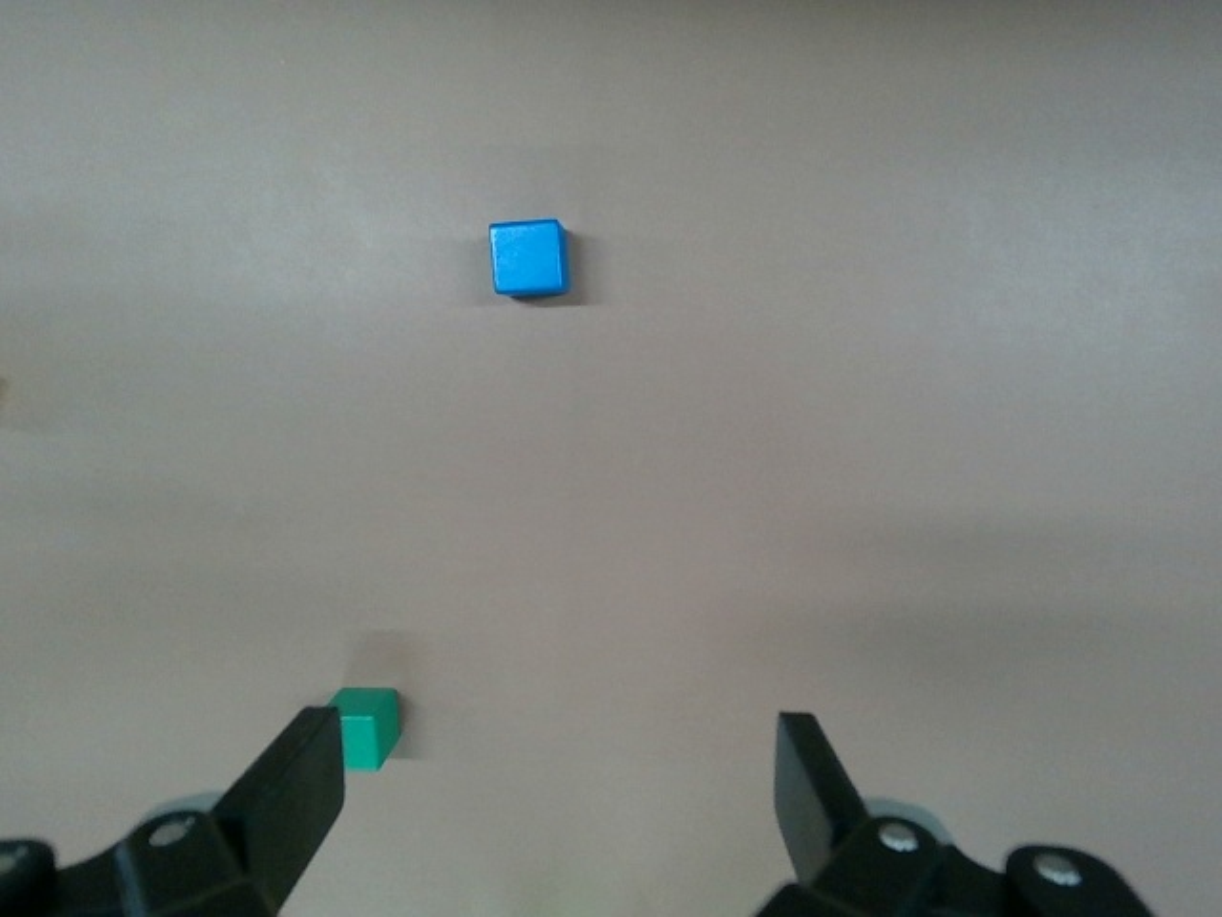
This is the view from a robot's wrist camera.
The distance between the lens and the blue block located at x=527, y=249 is 529 mm.
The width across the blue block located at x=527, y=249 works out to 54 mm.
